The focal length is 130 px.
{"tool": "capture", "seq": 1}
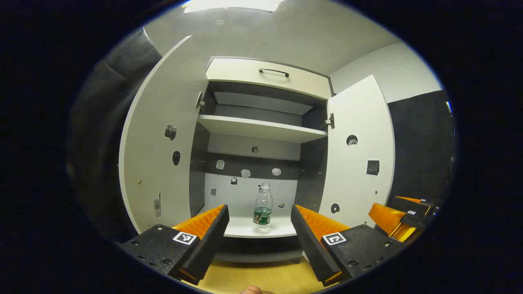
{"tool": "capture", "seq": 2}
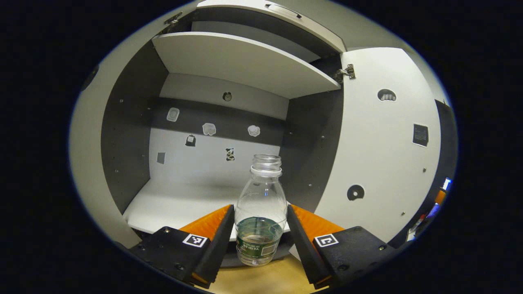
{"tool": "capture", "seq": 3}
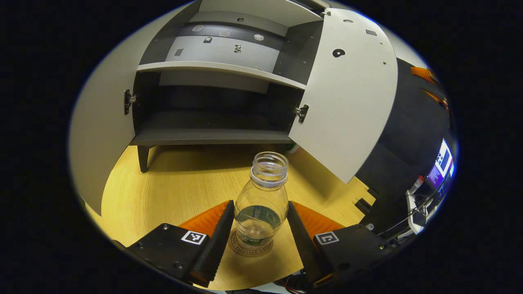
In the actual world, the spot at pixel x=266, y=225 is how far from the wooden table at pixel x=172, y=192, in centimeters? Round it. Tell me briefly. Around 26 cm, point to point.
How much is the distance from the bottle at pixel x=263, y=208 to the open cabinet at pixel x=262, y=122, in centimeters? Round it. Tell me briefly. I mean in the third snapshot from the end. Best guess: 32 cm.
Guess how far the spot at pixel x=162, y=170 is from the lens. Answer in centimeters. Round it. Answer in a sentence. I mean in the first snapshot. Its depth is about 20 cm.
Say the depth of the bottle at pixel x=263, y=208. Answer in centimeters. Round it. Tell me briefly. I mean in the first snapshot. Roughly 38 cm from the viewpoint.
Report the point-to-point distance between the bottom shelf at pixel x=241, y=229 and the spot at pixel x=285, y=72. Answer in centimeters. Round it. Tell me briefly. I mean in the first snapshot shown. approx 68 cm
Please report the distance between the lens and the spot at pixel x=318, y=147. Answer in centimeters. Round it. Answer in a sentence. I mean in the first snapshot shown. It's about 51 cm away.
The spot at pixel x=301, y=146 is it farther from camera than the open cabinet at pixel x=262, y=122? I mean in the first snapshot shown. yes
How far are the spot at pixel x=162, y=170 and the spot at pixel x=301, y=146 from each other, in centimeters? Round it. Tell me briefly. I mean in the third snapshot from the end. roughly 64 cm
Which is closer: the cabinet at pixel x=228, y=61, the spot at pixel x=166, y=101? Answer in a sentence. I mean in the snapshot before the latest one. The cabinet at pixel x=228, y=61 is closer.
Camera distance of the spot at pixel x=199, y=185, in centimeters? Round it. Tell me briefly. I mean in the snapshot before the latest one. Approximately 41 cm.
